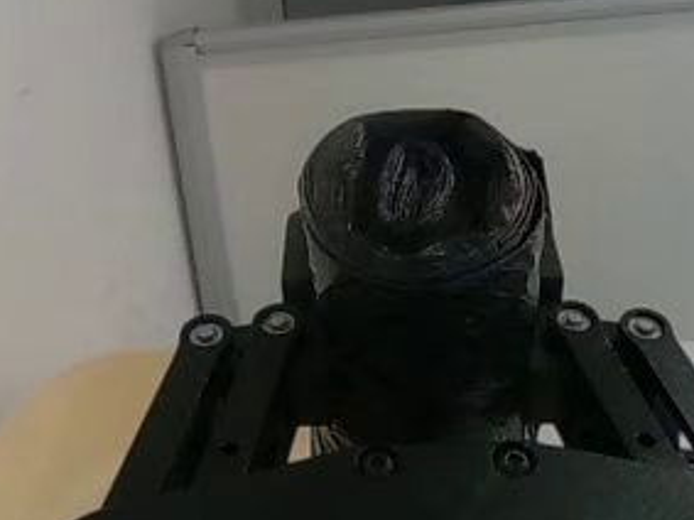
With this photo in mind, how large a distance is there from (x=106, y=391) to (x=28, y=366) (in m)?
0.074

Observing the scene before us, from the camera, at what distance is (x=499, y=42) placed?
31.37 inches

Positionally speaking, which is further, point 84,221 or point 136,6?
point 136,6

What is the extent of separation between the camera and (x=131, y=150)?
0.790 m

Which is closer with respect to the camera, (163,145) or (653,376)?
(653,376)

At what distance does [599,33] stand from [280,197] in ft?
1.027

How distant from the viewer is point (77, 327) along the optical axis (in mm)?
702

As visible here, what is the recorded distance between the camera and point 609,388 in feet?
0.468

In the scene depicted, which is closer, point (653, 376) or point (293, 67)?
point (653, 376)

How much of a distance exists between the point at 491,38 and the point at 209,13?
1.020ft

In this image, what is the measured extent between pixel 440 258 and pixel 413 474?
1.47 inches

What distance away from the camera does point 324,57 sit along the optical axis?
81.7 centimetres

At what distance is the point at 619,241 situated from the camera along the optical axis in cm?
85.2

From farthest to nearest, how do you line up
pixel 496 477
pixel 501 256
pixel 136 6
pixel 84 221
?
pixel 136 6 > pixel 84 221 > pixel 501 256 > pixel 496 477

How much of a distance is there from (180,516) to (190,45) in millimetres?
752

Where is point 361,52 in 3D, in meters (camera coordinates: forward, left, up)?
(0.811, -0.013, 0.176)

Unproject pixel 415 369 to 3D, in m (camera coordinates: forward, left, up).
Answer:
(0.149, -0.011, -0.016)

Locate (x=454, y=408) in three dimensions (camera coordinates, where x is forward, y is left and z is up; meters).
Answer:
(0.153, -0.017, -0.023)

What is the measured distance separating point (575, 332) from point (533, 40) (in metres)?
0.679

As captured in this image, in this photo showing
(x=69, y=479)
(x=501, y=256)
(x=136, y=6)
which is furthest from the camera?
(x=136, y=6)

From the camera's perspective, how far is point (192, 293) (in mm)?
917

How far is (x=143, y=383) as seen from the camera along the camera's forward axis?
0.599m

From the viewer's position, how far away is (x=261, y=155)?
85.8 cm
